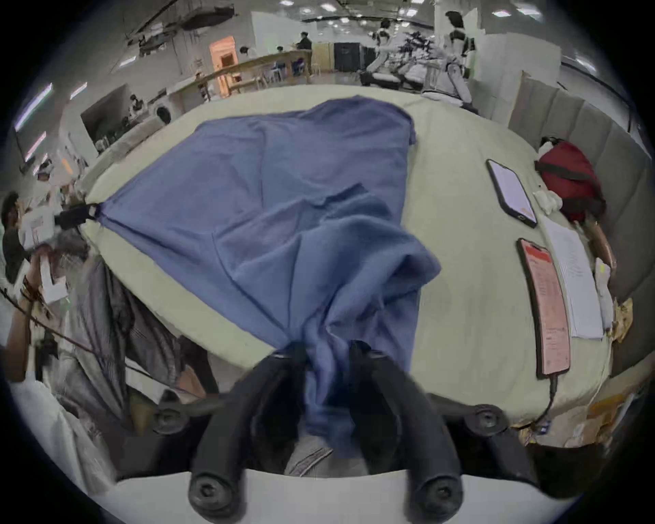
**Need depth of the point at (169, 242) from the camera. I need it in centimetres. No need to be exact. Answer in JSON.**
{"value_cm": 16}

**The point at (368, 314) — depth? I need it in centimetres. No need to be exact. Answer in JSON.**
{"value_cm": 12}

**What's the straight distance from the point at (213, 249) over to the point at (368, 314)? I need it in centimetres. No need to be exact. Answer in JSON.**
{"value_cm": 13}

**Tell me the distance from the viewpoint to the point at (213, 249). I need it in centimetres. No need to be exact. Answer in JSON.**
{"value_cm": 14}

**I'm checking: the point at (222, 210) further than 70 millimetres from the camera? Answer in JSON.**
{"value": true}

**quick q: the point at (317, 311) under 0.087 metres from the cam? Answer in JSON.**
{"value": false}

